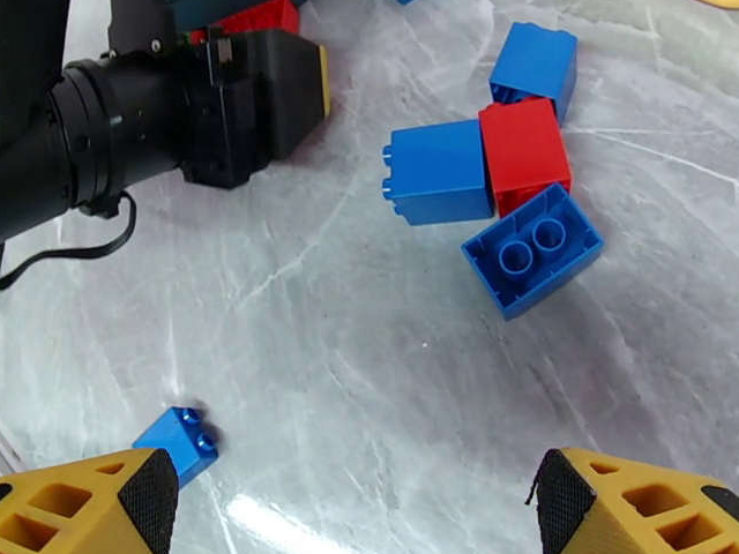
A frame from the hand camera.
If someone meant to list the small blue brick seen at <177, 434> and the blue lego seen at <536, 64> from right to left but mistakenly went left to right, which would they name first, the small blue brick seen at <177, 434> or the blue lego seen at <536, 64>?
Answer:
the small blue brick
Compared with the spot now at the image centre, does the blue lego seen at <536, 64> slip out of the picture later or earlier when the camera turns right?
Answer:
later
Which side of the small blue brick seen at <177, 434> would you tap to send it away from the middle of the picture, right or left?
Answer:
right
